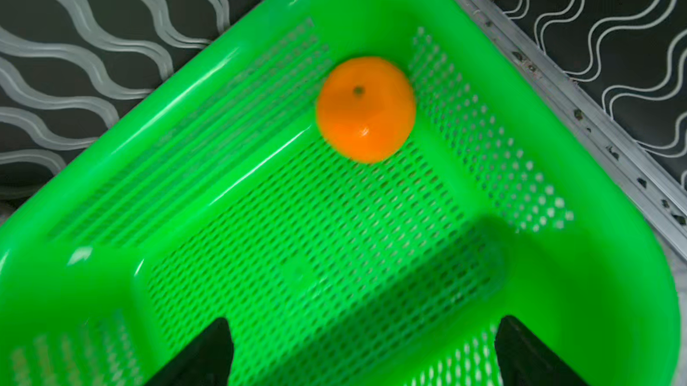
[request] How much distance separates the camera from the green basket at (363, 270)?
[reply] I'd say 9.3 in.
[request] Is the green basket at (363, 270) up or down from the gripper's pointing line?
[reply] You'd move down.
